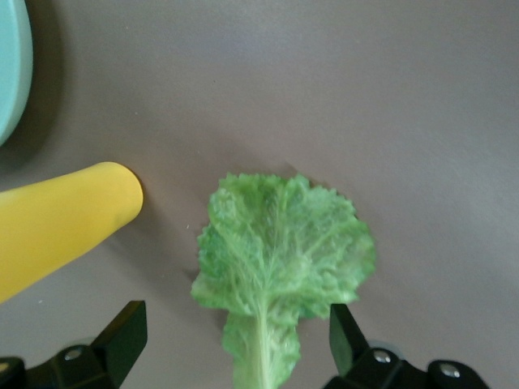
How much further along its pointing direction must the tool tip go to reach the level of the mint-green plate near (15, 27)? Tell me briefly.
Around 0.034 m to go.
wrist view, how much up or down to line the jaws with the lettuce leaf? Tell me briefly.
Move 0.021 m up.
Is the yellow squeeze bottle less than 0.3 m away from the gripper tips or not? True or false?
True
In the direction the gripper is pointing, how far off is the lettuce leaf? Tell me briefly.
0.038 m.
